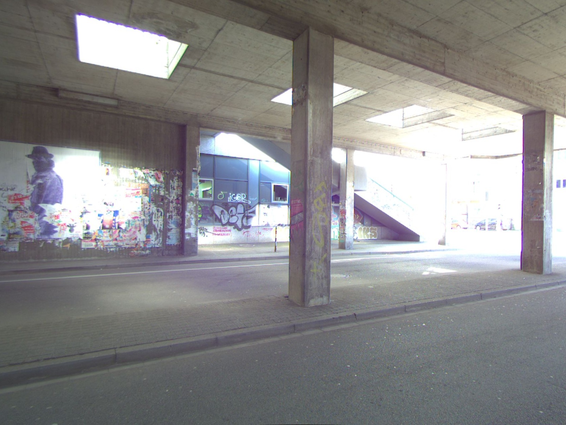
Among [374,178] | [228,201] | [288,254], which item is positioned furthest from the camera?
[374,178]

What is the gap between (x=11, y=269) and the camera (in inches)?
370

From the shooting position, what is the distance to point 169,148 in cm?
1236

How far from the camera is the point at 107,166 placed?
11499 mm

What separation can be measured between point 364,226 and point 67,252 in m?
15.3

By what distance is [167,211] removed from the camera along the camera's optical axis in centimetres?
1238

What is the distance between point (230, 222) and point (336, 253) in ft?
19.1

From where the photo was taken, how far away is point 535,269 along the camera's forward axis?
858 centimetres

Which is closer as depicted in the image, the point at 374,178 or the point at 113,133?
the point at 113,133

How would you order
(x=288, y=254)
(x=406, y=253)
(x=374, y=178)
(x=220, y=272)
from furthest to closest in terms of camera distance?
(x=374, y=178) > (x=406, y=253) > (x=220, y=272) > (x=288, y=254)

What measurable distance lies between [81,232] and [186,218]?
3.15m

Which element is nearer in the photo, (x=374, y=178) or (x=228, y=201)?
(x=228, y=201)

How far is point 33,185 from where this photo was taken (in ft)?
34.9

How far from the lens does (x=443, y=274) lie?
7.94 meters

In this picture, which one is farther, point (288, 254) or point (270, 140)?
point (270, 140)

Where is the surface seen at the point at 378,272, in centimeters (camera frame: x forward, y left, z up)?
(884, -247, -149)

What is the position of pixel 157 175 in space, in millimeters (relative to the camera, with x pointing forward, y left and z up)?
(12244, 4256, 1212)

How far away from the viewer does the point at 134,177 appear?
11897 millimetres

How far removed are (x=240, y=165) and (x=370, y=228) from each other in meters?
9.11

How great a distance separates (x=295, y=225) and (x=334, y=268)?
4581 mm

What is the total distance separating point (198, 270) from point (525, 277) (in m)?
7.99

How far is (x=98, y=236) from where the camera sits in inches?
451

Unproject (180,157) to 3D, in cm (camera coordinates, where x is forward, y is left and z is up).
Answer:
(1257, 359, 188)
